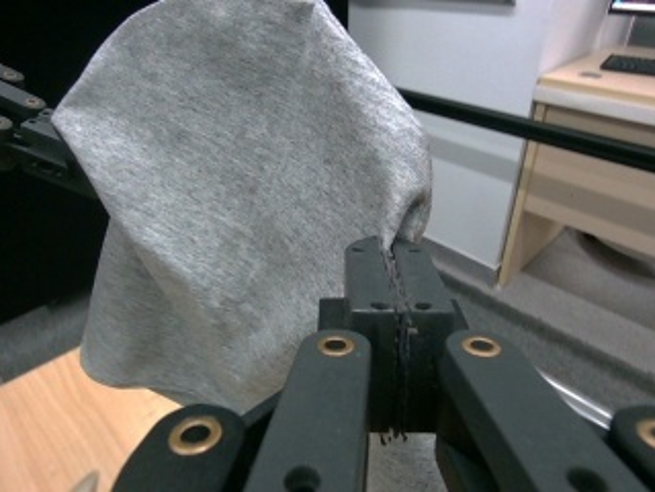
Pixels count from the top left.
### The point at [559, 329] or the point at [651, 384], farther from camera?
the point at [559, 329]

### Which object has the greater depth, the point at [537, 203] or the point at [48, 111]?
the point at [537, 203]

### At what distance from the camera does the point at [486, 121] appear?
102.8 centimeters

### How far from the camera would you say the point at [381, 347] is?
8.0 centimeters

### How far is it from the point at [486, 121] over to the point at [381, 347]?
106.1 centimeters

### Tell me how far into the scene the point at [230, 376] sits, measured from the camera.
17.9 centimeters

